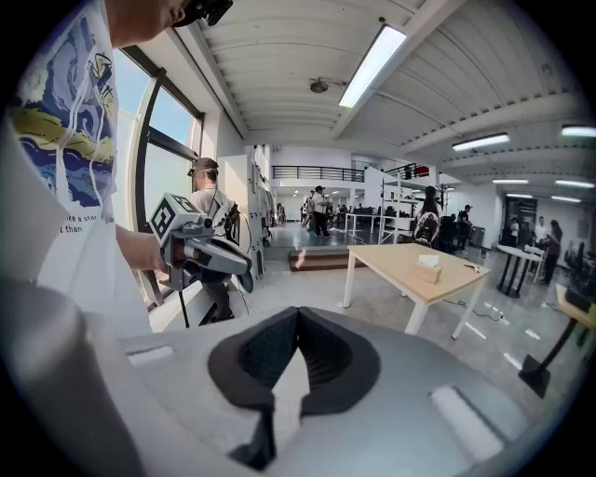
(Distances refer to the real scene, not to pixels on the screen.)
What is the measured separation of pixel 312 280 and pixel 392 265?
150.3 centimetres

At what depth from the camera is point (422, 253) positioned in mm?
1132

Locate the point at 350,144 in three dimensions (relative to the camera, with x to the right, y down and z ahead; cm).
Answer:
(112.7, -209.1, 270.0)

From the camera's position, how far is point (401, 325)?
115.6 cm

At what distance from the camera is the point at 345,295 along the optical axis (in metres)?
1.530

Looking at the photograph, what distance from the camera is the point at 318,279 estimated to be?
2.282 meters

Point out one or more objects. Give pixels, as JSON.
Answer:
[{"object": "white ribbed ceiling", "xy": [279, 65]}]

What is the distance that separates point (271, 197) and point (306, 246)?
1.665 metres

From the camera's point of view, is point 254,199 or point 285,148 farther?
point 285,148

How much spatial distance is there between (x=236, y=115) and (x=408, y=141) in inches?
144.72

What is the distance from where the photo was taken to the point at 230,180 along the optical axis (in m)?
1.572

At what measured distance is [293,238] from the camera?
3971 millimetres

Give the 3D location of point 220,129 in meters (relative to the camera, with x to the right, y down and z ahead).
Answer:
(-1.082, -1.481, 1.461)

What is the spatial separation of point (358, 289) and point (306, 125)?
317.7 centimetres

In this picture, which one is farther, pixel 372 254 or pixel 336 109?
pixel 336 109

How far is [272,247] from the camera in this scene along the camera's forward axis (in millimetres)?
3125

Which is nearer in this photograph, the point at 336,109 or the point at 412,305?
the point at 412,305

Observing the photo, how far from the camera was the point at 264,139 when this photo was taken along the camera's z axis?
2544mm
